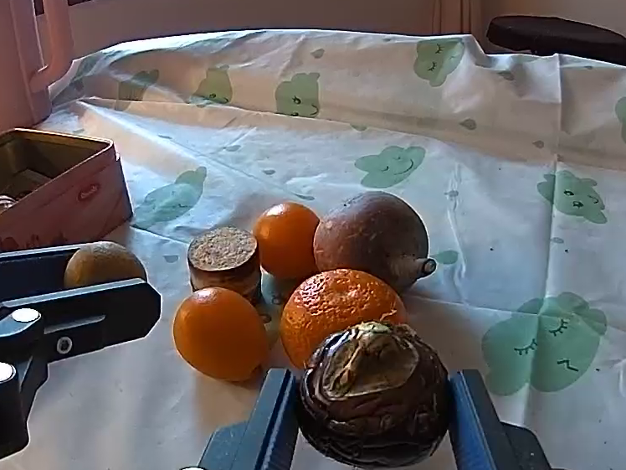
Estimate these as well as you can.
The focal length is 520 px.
Would a depth camera at this viewpoint give the brown fruit near <374, 234> a greater depth reading than the dark round fruit near <374, 404>?
Answer:
yes
Under the convention that brightness falls off with distance from the lens in a depth image, which object shows up more dimly, the brown fruit near <374, 234> or the dark round fruit near <374, 404>?
Answer:
the brown fruit
